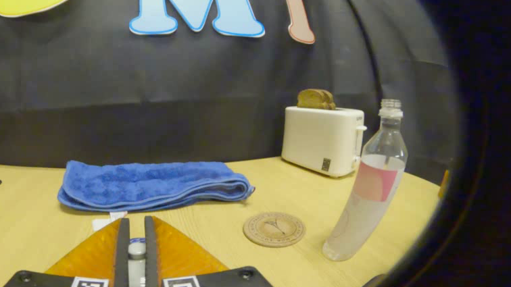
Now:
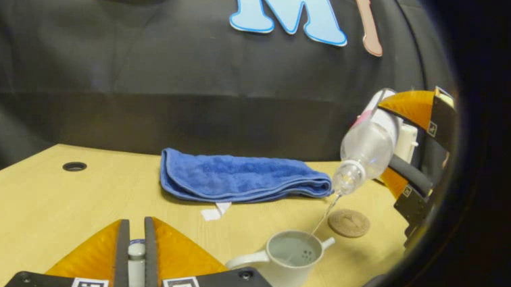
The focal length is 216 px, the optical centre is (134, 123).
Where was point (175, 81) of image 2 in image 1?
[76, 93]
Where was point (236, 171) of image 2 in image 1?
[140, 179]
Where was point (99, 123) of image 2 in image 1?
[13, 140]
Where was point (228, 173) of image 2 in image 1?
[130, 181]
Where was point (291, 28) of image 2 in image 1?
[197, 25]
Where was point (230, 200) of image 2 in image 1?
[125, 209]
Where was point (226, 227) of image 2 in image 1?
hidden
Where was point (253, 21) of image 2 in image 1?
[154, 23]
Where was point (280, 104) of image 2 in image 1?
[189, 105]
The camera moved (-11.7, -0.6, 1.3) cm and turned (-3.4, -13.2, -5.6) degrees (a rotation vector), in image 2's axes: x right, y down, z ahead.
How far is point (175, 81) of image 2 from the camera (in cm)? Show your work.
In image 1: (76, 93)
Lens distortion: too large to triangulate
Estimated depth ≈ 53.5 cm
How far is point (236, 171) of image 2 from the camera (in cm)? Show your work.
In image 1: (140, 179)
Lens distortion: too large to triangulate
Estimated depth ≈ 41.2 cm
